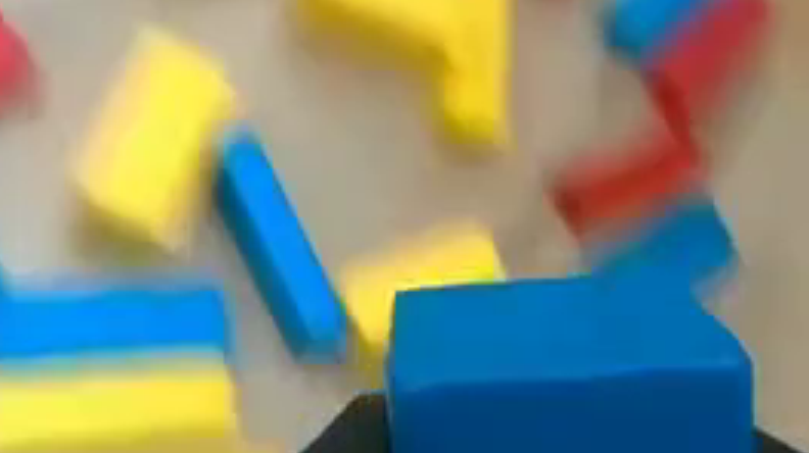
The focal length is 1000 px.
When handing tools across in bottom-to-top image order, which of the yellow block at column 170, row 105 or the blue block at column 571, row 381 passes over first?
the blue block
After releasing the blue block at column 571, row 381, which way in the camera image should the wrist move to get to the yellow block at column 170, row 105, right or left?
left
Which side of the blue block at column 571, row 381 would I tap, left or right as seen in the image, to move it farther from the yellow block at column 170, row 105?
left
Measuring distance in pixels from the image's bottom edge, which of the blue block at column 571, row 381 or the yellow block at column 170, row 105 is closer?
the blue block
